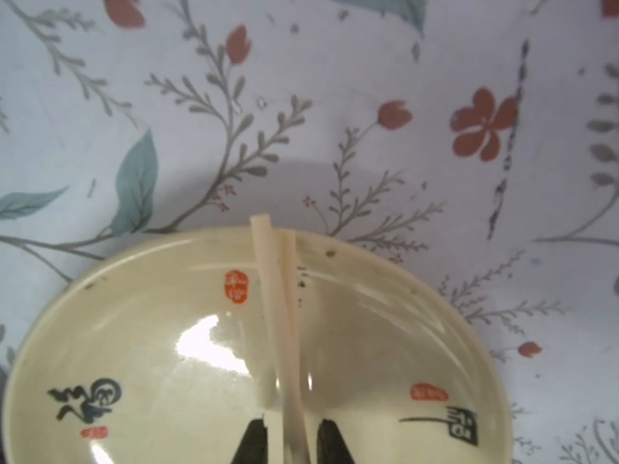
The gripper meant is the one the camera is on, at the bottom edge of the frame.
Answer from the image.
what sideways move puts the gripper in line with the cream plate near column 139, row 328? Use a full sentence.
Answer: The side offset from the fingertips to the cream plate near column 139, row 328 works out to 1.8 inches left.
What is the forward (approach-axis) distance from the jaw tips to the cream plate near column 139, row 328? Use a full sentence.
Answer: Projected onto the approach axis, the distance from the fingertips to the cream plate near column 139, row 328 comes to 0.4 inches.
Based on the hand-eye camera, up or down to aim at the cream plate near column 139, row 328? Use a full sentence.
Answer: To point straight at the cream plate near column 139, row 328, the robot's hand shifts in its camera picture up.
